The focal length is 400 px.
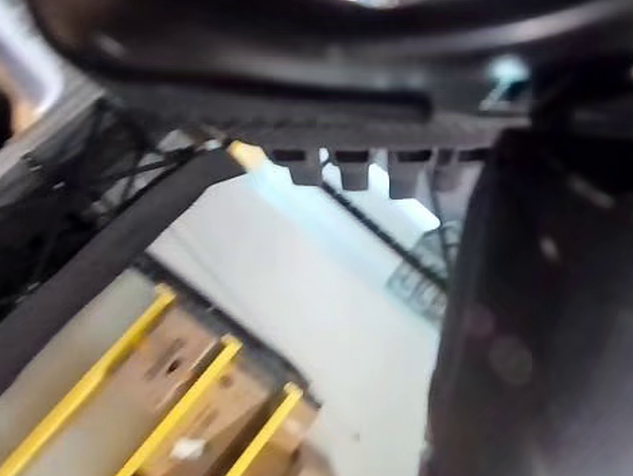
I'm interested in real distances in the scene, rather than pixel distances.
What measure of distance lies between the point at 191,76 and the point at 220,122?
0.034ft

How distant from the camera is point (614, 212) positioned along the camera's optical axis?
0.04 m

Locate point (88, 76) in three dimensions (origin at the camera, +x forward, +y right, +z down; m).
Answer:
(0.057, -0.029, -0.021)

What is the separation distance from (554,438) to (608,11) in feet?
0.17

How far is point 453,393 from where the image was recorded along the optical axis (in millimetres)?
62

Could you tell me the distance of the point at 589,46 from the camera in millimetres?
41

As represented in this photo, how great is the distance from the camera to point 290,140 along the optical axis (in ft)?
0.24

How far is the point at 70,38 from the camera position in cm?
5.2

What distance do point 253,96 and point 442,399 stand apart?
55mm

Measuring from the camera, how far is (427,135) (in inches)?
2.55

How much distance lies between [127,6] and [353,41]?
0.03 meters

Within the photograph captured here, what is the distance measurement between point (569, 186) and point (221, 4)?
4.4 centimetres

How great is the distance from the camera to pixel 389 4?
4.3cm

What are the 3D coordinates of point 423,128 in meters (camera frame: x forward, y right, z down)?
(0.060, 0.017, -0.017)

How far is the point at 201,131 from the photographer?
6.8 cm

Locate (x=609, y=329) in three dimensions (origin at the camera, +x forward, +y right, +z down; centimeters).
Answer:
(4.2, 3.3, 1.1)

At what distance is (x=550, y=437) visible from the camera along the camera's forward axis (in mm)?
50

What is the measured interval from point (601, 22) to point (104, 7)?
5.5 cm
